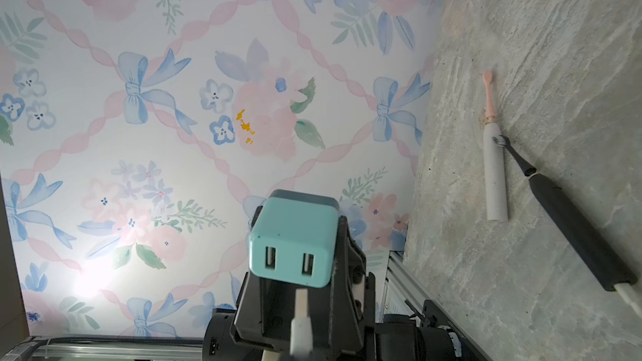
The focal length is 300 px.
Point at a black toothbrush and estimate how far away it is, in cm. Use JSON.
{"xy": [606, 264], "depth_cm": 27.3}
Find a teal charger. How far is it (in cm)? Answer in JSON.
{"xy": [293, 235], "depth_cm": 13.2}
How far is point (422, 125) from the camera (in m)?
0.748
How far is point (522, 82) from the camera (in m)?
0.408
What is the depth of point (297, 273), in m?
0.134
